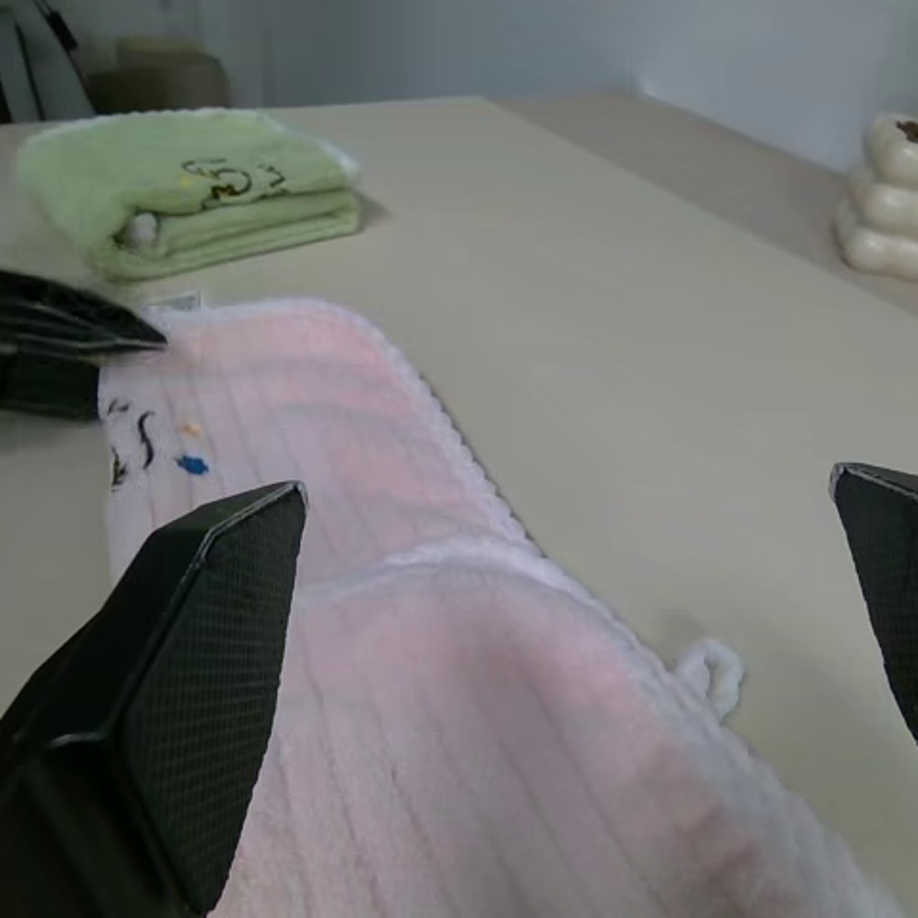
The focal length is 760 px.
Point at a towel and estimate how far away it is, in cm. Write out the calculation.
Location: (155, 192)
Opposite edges: (42, 206), (356, 172)
Apparent span = sqrt((356 - 42)^2 + (206 - 172)^2) = 316 px
Real span ≈ 16.1 cm
Depth = focal length * real span / apparent span = 760 * 16.1 / 316 = 38.7 cm
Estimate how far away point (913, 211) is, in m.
0.454
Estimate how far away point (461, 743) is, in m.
0.180
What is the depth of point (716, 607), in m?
0.238
